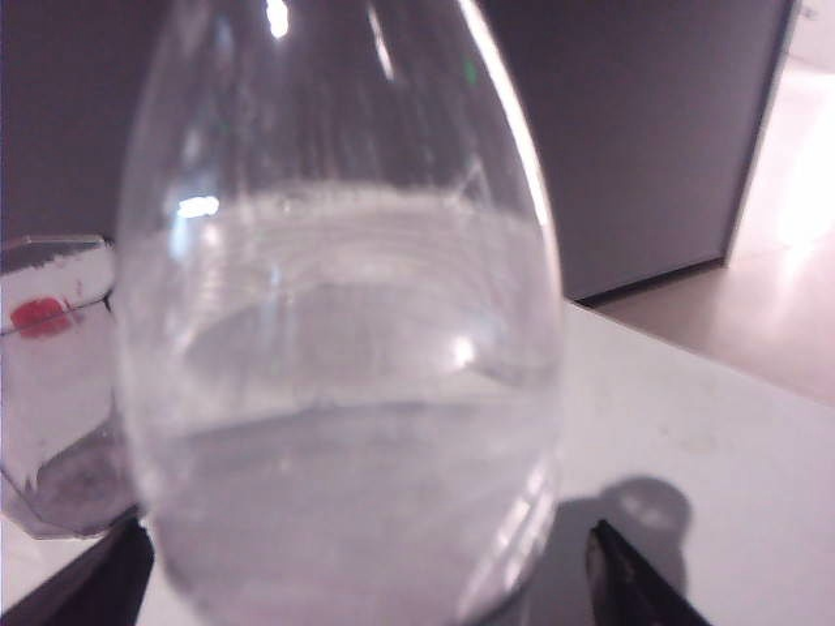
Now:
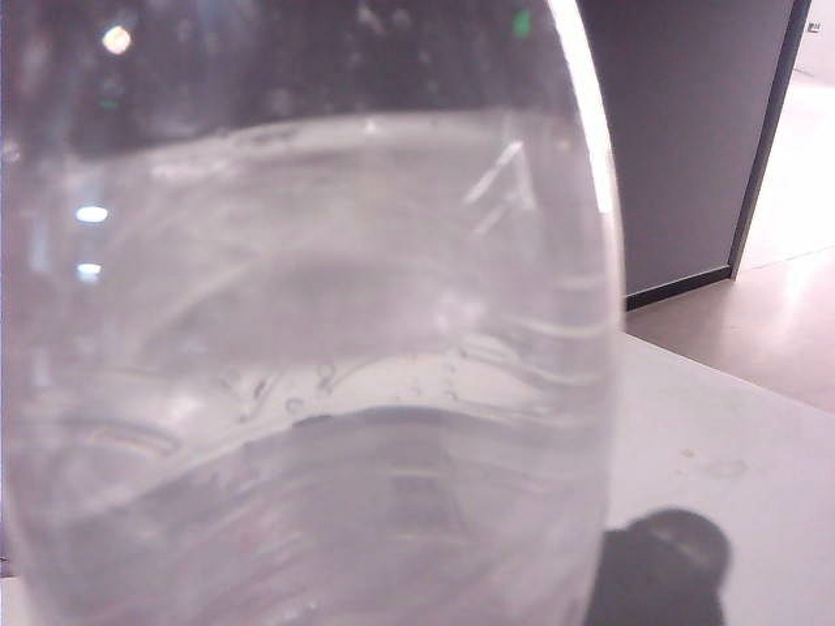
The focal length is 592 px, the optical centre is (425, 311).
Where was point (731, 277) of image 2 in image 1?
[723, 266]
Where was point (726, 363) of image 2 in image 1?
[716, 350]
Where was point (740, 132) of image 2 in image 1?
[733, 123]
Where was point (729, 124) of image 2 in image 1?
[723, 115]
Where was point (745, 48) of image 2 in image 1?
[739, 40]
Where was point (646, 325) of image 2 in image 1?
[637, 315]
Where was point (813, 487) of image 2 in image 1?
[771, 458]
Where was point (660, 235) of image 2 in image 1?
[654, 225]
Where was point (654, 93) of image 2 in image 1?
[648, 84]
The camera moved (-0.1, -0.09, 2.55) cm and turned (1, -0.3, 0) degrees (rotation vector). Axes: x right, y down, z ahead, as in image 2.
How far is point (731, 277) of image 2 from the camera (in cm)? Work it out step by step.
Same point in image 1: (723, 266)
Lens distortion: small
With the camera's turn undone = (723, 266) rotated by (-1, 0.3, 0) degrees = (727, 276)
Shift in x = 727 - 731 = -4 px, too small to triangulate
Estimated depth ≈ 214.8 cm
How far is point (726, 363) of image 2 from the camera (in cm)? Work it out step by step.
Same point in image 1: (716, 350)
Lens distortion: small
With the camera's turn undone = (716, 350) rotated by (-1, 0.3, 0) degrees = (720, 361)
Shift in x = 720 - 726 = -6 px, too small to triangulate
Estimated depth ≈ 170.0 cm
